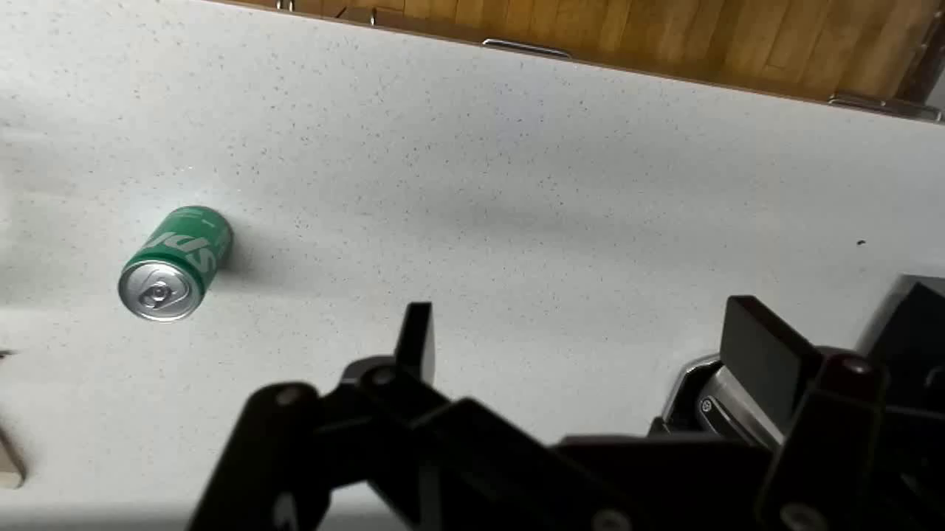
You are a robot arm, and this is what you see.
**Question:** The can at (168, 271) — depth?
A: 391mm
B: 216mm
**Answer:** A: 391mm

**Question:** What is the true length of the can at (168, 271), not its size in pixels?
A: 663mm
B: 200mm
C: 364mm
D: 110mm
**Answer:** D: 110mm

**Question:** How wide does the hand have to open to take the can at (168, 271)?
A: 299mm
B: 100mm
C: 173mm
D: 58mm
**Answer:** D: 58mm

